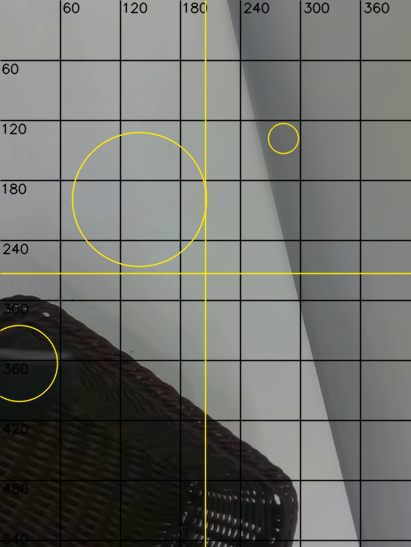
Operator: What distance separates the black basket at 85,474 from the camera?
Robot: 53.3 centimeters.
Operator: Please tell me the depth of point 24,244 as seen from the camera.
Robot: 51.5 centimeters.
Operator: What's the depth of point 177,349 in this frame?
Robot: 60.7 centimeters.
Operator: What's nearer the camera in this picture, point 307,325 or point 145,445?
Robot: Point 145,445.
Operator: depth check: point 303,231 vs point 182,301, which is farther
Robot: Point 303,231.
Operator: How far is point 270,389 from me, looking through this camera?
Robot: 68.2 centimeters.
